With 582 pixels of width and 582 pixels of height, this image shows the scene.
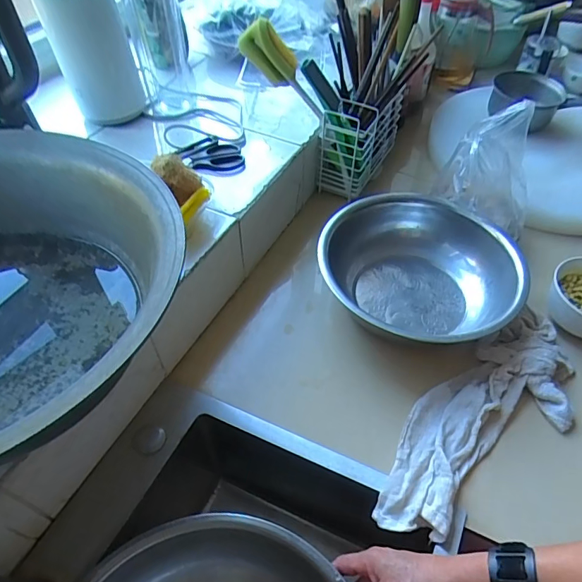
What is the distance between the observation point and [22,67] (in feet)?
1.959

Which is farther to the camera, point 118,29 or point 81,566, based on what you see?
point 118,29

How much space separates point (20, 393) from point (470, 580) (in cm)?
43.8

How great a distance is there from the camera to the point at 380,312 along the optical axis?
649 mm

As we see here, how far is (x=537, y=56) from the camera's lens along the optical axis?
1093 mm

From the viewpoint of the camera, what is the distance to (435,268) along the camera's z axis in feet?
2.305

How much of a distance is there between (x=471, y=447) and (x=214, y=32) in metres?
0.849

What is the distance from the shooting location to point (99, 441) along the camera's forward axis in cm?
48.9

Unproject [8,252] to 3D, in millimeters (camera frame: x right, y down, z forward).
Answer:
(-326, -39, 548)

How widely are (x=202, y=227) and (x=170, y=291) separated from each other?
273mm

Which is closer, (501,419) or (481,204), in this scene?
(501,419)

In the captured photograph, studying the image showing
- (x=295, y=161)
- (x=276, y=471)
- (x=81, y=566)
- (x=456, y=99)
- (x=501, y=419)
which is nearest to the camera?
(x=81, y=566)

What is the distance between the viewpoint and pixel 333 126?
2.504 ft

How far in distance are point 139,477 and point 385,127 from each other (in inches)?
27.99

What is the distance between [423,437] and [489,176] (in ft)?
1.291

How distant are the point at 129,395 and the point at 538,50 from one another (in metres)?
1.169

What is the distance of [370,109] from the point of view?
781mm

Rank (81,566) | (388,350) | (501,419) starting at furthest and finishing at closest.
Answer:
(388,350)
(501,419)
(81,566)

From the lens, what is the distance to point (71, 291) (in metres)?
0.511

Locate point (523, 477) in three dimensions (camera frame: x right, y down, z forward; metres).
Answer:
(0.276, 0.222, 0.489)

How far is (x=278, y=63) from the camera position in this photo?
27.89 inches

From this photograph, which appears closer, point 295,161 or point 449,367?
point 449,367

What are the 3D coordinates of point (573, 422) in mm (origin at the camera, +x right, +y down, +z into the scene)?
(352, 164, 521)
